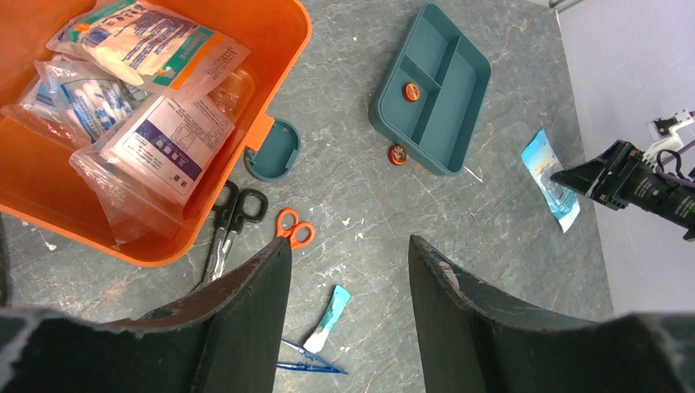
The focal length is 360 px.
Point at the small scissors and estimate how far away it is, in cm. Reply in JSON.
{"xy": [233, 216], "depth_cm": 34.2}
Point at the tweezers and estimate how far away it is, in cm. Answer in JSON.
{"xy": [290, 366], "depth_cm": 35.9}
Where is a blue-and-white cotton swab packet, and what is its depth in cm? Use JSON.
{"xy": [539, 157], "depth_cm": 63.9}
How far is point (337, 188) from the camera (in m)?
0.412
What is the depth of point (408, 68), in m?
0.475
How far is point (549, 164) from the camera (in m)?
0.652
